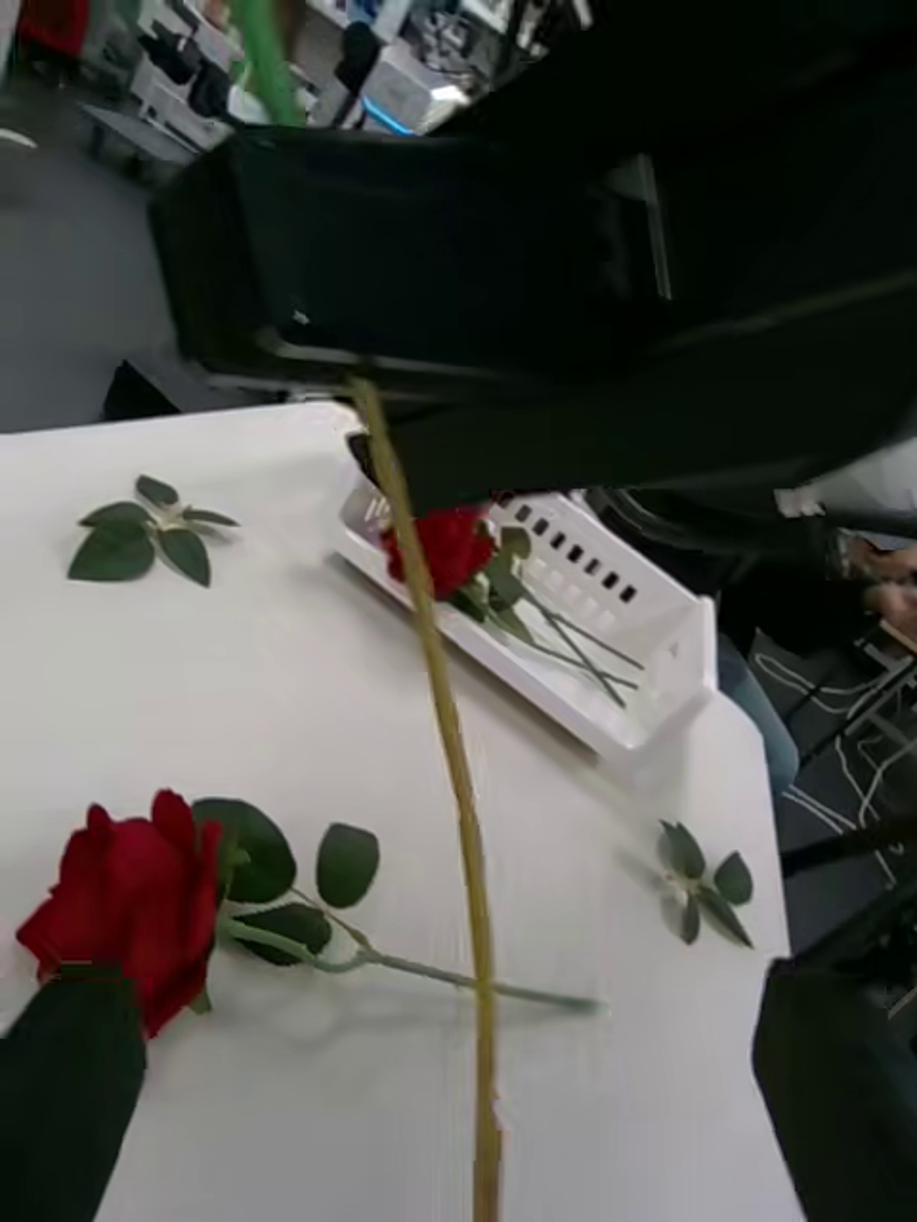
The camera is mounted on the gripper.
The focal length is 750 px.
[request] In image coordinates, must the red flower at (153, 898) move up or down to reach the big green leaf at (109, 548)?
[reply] up
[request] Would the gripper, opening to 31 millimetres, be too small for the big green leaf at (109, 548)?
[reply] yep
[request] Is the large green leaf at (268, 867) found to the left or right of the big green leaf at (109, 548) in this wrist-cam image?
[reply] right
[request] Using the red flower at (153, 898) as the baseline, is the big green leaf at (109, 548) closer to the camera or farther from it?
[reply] farther
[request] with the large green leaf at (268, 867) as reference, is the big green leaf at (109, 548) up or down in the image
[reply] up
